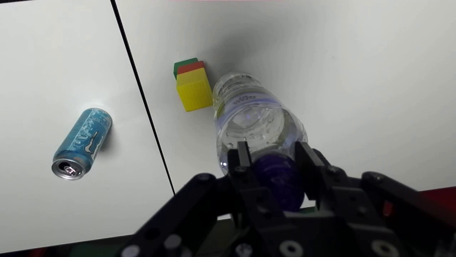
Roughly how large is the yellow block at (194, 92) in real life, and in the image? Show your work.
Actual span ~ 6.4 cm
Endpoints: (188, 72), (199, 108)
Span in the image = sqrt((199 - 188)**2 + (108 - 72)**2) = 38 px
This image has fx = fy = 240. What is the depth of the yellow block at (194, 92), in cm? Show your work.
Distance from the camera = focal length * actual span / span in the image = 240 * 6.4 / 38 = 40.4 cm
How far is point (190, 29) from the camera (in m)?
0.478
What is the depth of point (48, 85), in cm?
51.4
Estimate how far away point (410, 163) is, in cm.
79.7
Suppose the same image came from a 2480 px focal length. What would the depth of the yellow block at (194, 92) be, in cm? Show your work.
Distance from the camera = focal length * actual span / span in the image = 2480 * 6.4 / 38 = 417.7 cm
